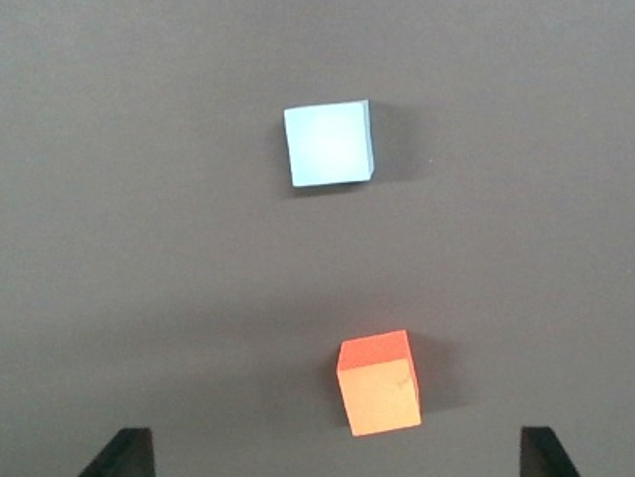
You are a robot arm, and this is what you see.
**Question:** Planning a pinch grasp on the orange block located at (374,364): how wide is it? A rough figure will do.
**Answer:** 6 cm

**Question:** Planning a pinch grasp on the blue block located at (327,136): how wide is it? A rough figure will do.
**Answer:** 6 cm

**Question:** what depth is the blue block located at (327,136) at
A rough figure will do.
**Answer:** 47 cm

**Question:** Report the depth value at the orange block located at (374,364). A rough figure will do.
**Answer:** 52 cm

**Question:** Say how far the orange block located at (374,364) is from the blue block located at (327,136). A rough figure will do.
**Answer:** 19 cm

